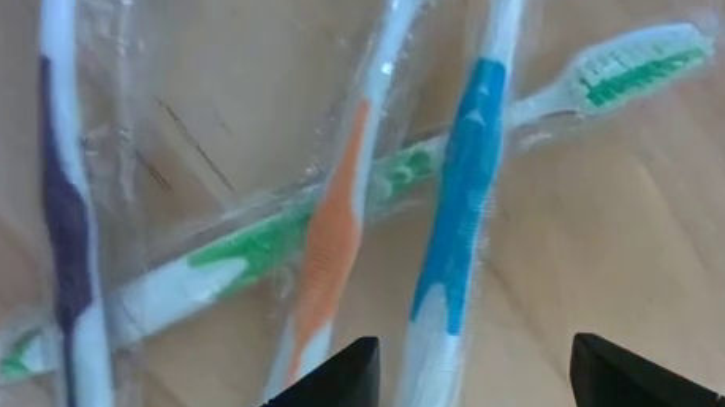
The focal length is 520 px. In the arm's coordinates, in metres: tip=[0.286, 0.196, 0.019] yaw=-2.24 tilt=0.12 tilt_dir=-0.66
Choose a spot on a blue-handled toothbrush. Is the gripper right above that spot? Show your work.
Blue-handled toothbrush: pixel (448, 265)
Spot straight below the gripper: (477, 321)
Gap right in the image ≈ -0.009 m
Gap up in the image ≈ 0.017 m
Image right, in the arm's axes = (cos(yaw), sin(yaw)) = (cos(-2.24), sin(-2.24)) = (-0.620, -0.784)
Image up, in the arm's axes = (-sin(yaw), cos(yaw)) = (0.784, -0.620)
Move = gap right × image right + gap up × image up = -0.009 × (-0.620, -0.784) + 0.017 × (0.784, -0.620) = (0.019, -0.003) m
Target = tip + move = (0.286, 0.196) + (0.019, -0.003) = (0.305, 0.193) m
Length of the move = √(0.019² + (-0.003)²) = 0.019 m
Lined up (within 0.02 m)? 0.019 < 0.02, so yes
